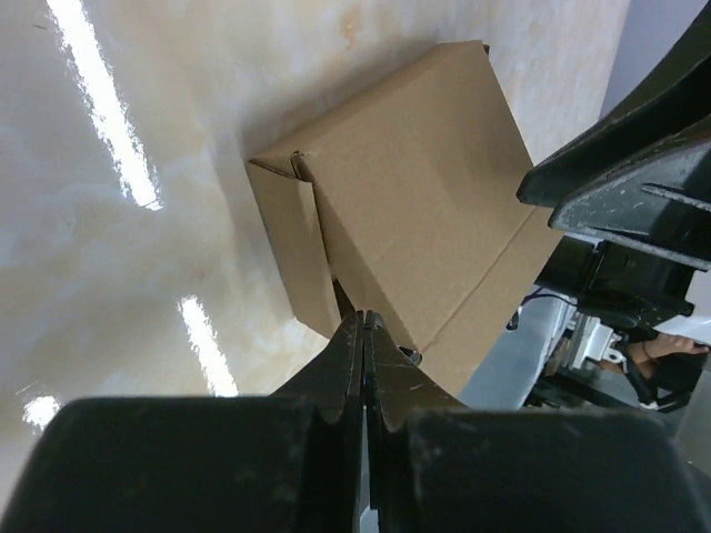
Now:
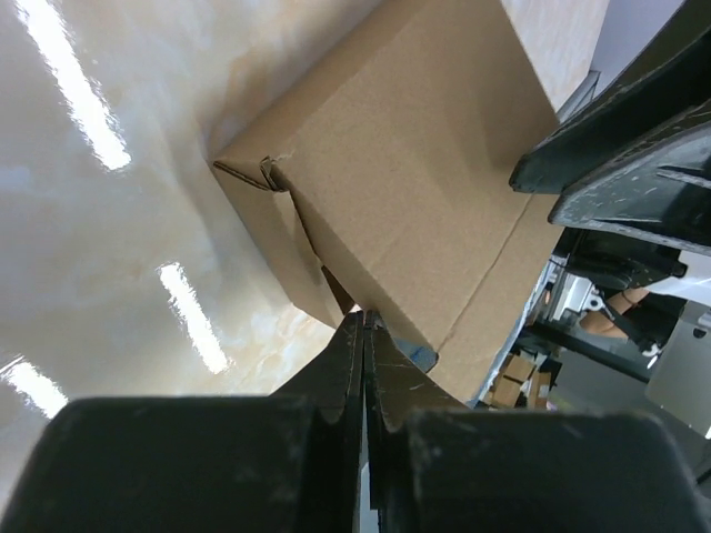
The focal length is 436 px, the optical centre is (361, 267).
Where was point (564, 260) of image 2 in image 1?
[575, 299]
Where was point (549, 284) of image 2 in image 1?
[567, 331]
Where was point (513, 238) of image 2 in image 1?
[514, 264]
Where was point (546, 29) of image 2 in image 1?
[551, 88]
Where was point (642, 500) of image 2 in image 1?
on the gripper
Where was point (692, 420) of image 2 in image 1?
out of view
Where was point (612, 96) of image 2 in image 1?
moved
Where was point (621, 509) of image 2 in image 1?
on the gripper
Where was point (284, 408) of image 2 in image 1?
on the gripper
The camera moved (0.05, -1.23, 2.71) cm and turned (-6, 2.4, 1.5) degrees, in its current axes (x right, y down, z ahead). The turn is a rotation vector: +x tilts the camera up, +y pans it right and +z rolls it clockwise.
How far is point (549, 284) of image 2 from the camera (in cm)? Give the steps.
Same point in image 1: (567, 331)
Lens distortion: small
Corrected for the turn = (567, 331) rotated by (6, -2.4, -1.5) degrees = (544, 279)
Parallax in x = 544 - 549 = -5 px, too small to triangulate
Estimated depth ≈ 132.6 cm
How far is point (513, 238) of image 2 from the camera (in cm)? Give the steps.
Same point in image 1: (514, 264)
Lens distortion: small
Corrected for the turn = (514, 264) rotated by (6, -2.4, -1.5) degrees = (494, 215)
Parallax in y = 215 - 238 = -23 px
Pixels from centre = 215 - 267 = -52 px
Depth = (focal length * move down - pixels from centre * move ahead) / parallax = (436 * (-1.23) - (-52) * 2.71) / (-23) = (-536.28 - (-140.92)) / (-23) = -395.36 / (-23) = 17.2 cm
